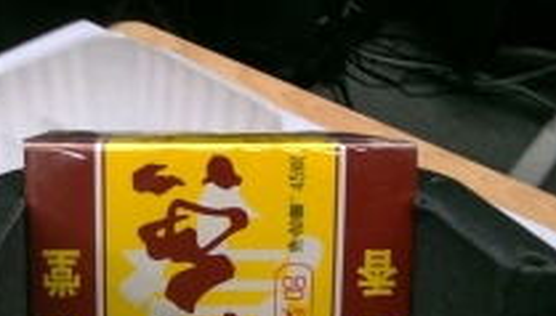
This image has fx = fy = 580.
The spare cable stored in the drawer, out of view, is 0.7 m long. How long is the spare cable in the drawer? 0.7 m
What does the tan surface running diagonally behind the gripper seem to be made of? Wood, or a wood-look material
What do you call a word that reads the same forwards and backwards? A palindrome
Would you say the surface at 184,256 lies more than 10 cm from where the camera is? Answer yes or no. no
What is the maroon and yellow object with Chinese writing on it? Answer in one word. Box
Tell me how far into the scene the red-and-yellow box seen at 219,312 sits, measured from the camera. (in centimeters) approximately 8 cm
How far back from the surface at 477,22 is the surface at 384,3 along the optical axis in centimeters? approximately 29 cm
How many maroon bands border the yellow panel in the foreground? There are two maroon bands, one on each side.
